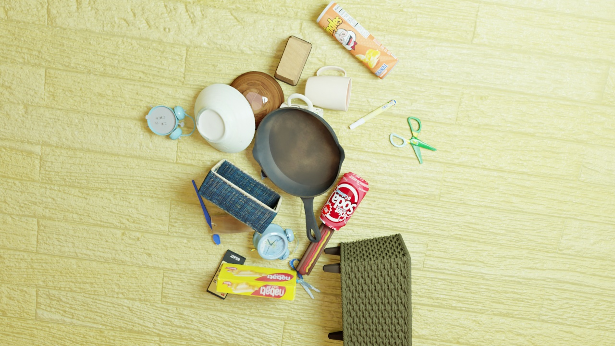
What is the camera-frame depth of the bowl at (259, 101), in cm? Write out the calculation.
Edges: (250, 71), (255, 129)
True size parallel to the image plane ≈ 14.2 cm
Size in the image = √((255 − 250)² + (129 − 71)²) = 58 px
Focal length ≈ 440 px
Depth = focal length × true size / size in the image = 440 × 14.2 / 58 = 107.7 cm
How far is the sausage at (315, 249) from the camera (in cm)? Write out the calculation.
Edges: (328, 227), (300, 274)
True size parallel to the image plane ≈ 14.4 cm
Size in the image = √((328 − 300)² + (274 − 227)²) = 55 px
Depth = focal length × true size / size in the image = 440 × 14.4 / 55 = 115.2 cm
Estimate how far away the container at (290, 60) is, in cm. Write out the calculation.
Edges: (301, 39), (284, 82)
True size parallel to the image plane ≈ 11.3 cm
Size in the image = √((301 − 284)² + (82 − 39)²) = 46 px
Depth = focal length × true size / size in the image = 440 × 11.3 / 46 = 108.1 cm
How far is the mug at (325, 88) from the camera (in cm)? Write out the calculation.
Edges: (304, 88), (351, 88)
True size parallel to the image plane ≈ 11.3 cm
Size in the image = 351 − 304 = 47 px
Depth = focal length × true size / size in the image = 440 × 11.3 / 47 = 105.8 cm
